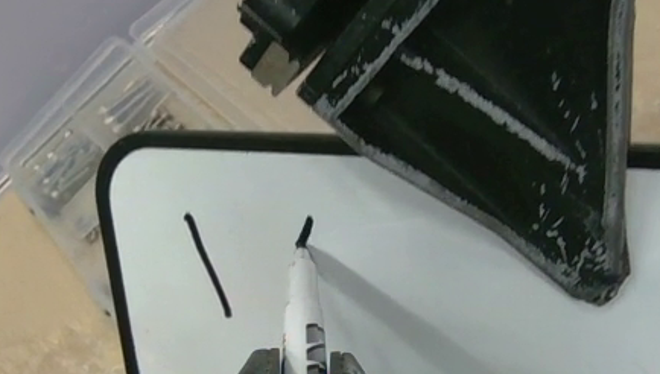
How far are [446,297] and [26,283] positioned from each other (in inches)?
15.99

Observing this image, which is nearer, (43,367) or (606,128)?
(606,128)

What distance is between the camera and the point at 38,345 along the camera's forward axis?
0.456 meters

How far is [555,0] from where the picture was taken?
0.128 metres

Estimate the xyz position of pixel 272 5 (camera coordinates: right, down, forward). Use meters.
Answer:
(-0.010, -0.032, 0.122)

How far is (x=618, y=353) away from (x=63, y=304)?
1.326ft

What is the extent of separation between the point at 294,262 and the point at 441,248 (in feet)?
0.138

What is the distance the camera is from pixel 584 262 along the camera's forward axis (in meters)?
0.152

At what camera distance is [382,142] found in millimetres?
144

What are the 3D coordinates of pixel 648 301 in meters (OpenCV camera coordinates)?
(0.076, 0.027, 0.156)

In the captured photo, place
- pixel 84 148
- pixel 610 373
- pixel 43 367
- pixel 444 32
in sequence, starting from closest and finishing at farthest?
pixel 444 32
pixel 610 373
pixel 43 367
pixel 84 148

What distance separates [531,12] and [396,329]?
0.307ft

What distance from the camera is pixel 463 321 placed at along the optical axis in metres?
0.176

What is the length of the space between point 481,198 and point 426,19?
0.141 feet

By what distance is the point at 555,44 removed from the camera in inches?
5.18

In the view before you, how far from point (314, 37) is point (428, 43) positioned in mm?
24

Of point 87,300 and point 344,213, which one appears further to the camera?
point 87,300

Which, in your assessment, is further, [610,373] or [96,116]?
[96,116]

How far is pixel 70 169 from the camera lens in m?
0.503

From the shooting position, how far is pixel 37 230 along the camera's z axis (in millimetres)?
505

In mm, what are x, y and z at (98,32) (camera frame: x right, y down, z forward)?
(-201, -132, 582)

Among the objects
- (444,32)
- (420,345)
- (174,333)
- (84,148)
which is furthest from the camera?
(84,148)

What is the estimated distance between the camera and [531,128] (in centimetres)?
14.1
